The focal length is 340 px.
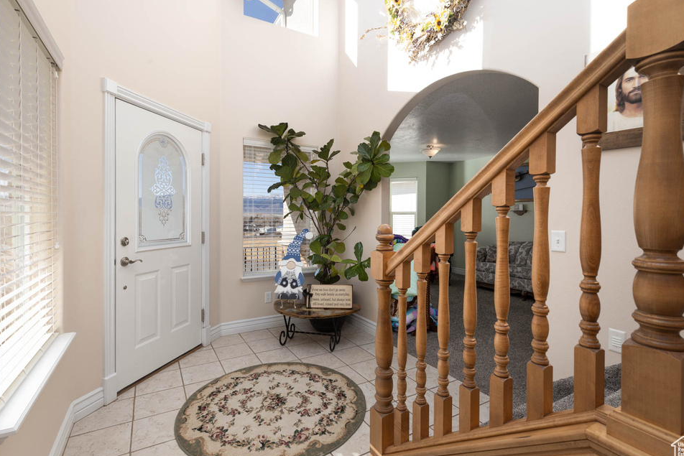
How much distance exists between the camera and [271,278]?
3743 mm

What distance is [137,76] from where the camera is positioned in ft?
8.10

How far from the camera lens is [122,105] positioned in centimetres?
235

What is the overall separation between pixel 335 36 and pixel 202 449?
4.12 metres

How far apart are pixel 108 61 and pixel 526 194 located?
6568 millimetres

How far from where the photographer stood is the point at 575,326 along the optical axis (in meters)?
1.86

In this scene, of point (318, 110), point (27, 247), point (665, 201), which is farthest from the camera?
point (318, 110)

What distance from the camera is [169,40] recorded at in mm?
2754

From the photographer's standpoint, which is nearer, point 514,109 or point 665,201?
point 665,201

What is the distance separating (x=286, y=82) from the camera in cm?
375

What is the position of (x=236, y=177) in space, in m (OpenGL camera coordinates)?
(-1.09, 0.52, -3.50)

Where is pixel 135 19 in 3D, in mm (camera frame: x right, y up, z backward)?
(-1508, 1525, -2430)

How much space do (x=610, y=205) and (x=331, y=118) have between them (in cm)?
297

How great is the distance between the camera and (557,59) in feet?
6.29

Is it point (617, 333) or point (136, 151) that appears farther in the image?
point (136, 151)

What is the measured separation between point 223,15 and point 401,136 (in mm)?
3083

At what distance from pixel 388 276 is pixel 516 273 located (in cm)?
479

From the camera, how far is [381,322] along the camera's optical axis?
1.60 m

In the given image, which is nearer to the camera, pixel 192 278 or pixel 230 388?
pixel 230 388

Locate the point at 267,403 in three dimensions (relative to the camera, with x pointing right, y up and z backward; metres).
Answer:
(-0.50, -1.18, -2.31)

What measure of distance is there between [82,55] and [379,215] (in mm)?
2601

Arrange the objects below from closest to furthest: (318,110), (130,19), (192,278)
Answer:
(130,19) → (192,278) → (318,110)

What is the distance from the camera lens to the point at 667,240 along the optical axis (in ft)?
2.10
